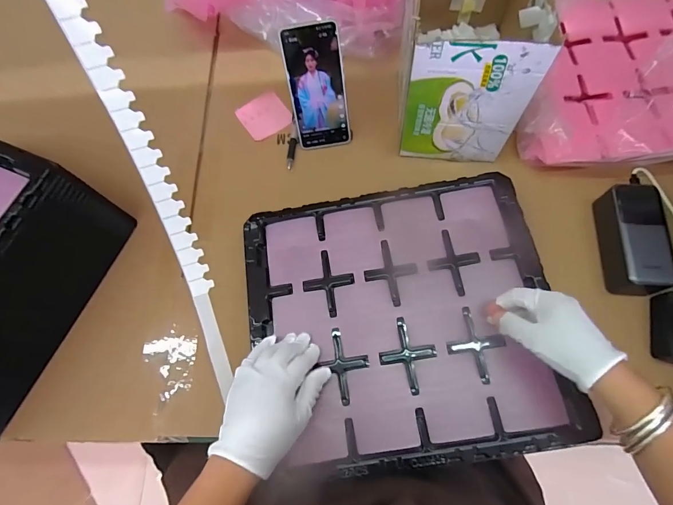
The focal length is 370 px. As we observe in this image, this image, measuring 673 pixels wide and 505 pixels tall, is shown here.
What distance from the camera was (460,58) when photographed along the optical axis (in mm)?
377

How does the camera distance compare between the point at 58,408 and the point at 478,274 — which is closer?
the point at 478,274

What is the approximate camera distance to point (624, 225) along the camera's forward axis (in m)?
0.446

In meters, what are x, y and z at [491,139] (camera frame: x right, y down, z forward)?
(0.208, -0.151, 0.490)

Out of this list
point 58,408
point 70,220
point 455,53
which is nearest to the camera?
point 455,53

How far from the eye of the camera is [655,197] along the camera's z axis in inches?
17.55

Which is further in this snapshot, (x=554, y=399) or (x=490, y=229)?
(x=490, y=229)

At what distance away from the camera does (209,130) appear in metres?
0.611

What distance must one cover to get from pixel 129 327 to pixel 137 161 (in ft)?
1.004

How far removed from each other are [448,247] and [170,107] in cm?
49.2

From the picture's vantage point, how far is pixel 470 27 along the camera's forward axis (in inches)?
20.64

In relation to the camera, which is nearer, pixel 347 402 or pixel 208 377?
pixel 347 402

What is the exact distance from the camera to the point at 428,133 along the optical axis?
1.631 ft

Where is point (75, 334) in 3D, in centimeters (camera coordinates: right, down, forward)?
(-37.5, 11.8, 52.6)

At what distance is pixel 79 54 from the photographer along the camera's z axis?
1.095ft

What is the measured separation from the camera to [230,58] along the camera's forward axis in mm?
631

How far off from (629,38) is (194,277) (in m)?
0.717

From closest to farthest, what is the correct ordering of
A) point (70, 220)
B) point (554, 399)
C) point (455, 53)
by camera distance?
point (455, 53) → point (554, 399) → point (70, 220)

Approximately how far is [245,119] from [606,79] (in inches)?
21.62

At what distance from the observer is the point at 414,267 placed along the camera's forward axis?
477 millimetres

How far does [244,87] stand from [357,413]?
0.539 metres

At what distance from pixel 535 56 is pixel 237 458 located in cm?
49.4

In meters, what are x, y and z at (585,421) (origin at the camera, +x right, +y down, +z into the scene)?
(0.266, 0.181, 0.391)
